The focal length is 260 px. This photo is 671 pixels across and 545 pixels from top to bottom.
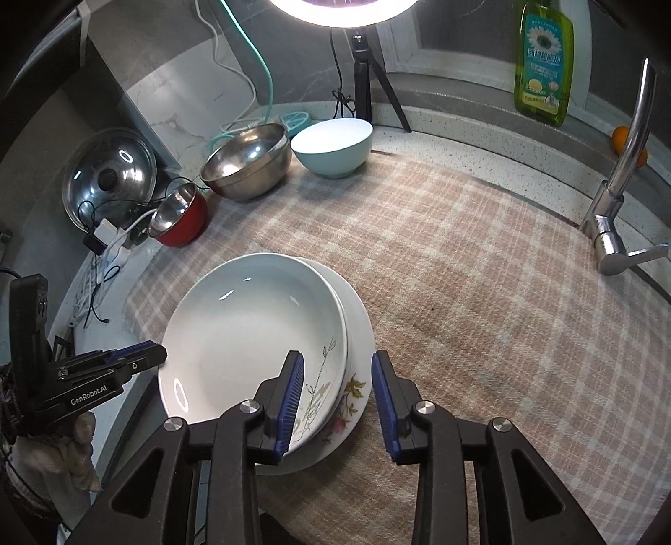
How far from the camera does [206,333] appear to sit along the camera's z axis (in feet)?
0.757

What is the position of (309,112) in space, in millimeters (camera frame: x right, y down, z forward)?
(-65, -425, 503)

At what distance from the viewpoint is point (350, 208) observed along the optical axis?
0.296 metres

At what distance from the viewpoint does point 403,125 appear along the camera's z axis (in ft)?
1.305

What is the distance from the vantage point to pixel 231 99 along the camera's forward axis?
51.0cm

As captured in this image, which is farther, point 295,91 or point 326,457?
point 295,91

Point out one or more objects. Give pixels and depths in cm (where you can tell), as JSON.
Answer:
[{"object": "pot lid", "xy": [108, 176]}, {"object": "faucet", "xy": [616, 201]}, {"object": "green soap bottle", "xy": [543, 63]}, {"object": "tripod", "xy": [365, 84], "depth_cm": 31.7}, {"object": "orange", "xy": [622, 141]}]

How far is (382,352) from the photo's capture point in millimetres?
117

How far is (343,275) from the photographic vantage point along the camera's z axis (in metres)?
0.256

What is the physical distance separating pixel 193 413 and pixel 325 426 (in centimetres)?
11.7

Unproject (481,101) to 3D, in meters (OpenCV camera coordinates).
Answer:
(0.234, -0.309, 0.286)

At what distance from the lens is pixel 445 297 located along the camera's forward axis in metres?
0.216

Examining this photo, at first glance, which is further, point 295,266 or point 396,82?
point 396,82

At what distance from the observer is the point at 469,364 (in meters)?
0.186

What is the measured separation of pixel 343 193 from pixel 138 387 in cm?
43.9

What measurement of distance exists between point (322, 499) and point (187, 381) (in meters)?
0.159

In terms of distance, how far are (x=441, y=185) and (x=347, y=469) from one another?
0.317m

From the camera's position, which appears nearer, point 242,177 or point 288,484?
point 288,484
